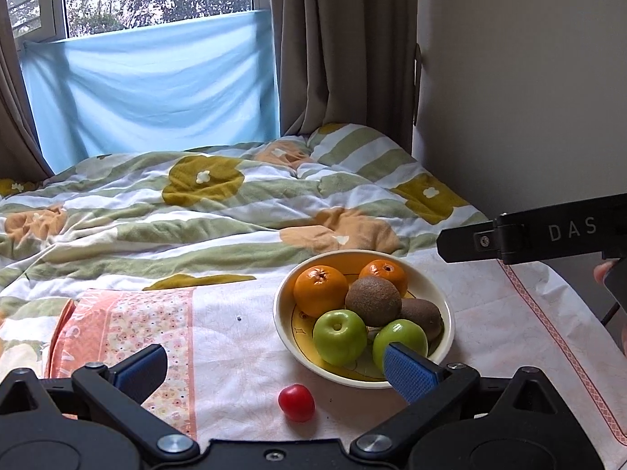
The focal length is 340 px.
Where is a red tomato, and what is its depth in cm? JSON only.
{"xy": [296, 402], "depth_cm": 28.6}
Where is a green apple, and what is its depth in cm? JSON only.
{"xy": [339, 332], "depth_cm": 30.9}
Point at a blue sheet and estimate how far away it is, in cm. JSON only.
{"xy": [190, 83], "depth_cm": 132.4}
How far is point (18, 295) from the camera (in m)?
0.710
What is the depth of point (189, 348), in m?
0.365
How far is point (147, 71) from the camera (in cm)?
124.1
